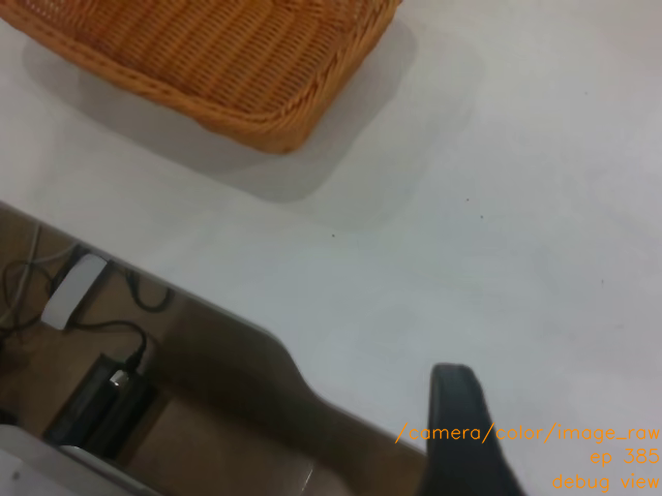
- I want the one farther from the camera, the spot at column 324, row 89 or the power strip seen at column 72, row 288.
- the power strip seen at column 72, row 288
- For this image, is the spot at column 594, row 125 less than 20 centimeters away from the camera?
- no
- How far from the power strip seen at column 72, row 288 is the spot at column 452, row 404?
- 123.5 centimeters
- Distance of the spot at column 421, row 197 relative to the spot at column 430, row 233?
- 2.9 centimeters
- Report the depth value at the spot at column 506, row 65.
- 50.4 centimeters
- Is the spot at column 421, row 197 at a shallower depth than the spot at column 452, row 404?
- no
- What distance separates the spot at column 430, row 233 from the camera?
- 44.9 centimeters
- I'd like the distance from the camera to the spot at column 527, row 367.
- 40.9 centimeters
